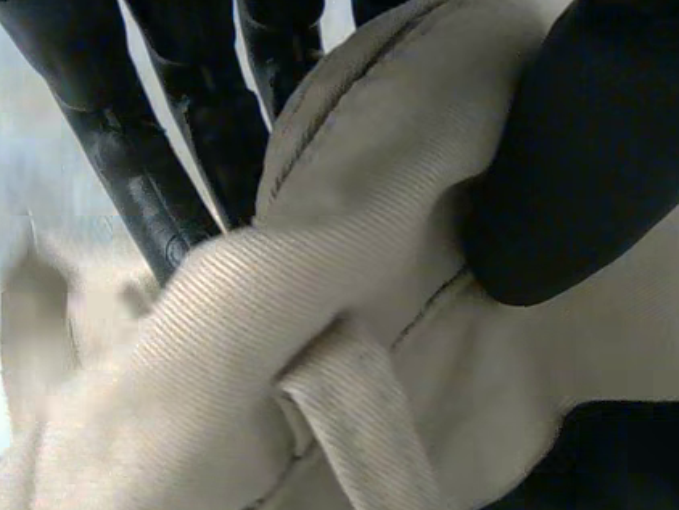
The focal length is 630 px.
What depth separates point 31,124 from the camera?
0.53m

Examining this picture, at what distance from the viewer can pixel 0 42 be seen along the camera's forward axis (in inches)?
20.61

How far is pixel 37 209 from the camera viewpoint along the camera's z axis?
0.55m

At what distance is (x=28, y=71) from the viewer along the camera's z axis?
1.724 ft

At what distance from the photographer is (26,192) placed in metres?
0.54

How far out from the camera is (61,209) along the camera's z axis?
0.55 metres
